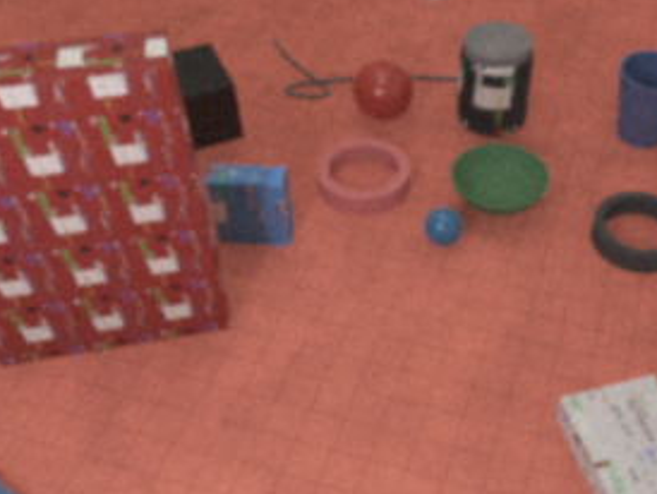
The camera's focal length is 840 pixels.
- Does the box at (x=53, y=190) fall at a range of less than 40 inches from the camera?
[A] Yes
[B] No
- A
- How far from the camera would you say the cup at (x=651, y=106) is?
[A] 34.7 inches
[B] 3.7 inches
[C] 7.8 inches
[D] 16.4 inches
- A
- Camera distance of the surface at (x=315, y=284)?
[A] 32.2 inches
[B] 67.6 inches
[C] 15.3 inches
[D] 7.3 inches
- A
- What's the as-the-crow-flies distance from the bowl at (x=499, y=178) to the cup at (x=651, y=106)?
[A] 7.1 inches
[B] 4.3 inches
[C] 19.5 inches
[D] 11.8 inches
- A
- What's the depth to the bowl at (x=499, y=178)?
[A] 8.5 inches
[B] 35.6 inches
[C] 17.4 inches
[D] 4.1 inches
- B
- Is it the case that the surface at (x=634, y=212) lies farther from the camera than the surface at (x=185, y=281)?
[A] Yes
[B] No
- A
- how far away is the surface at (x=607, y=449) from the camera in this shot
[A] 42.5 inches
[B] 24.9 inches
[C] 72.4 inches
- B
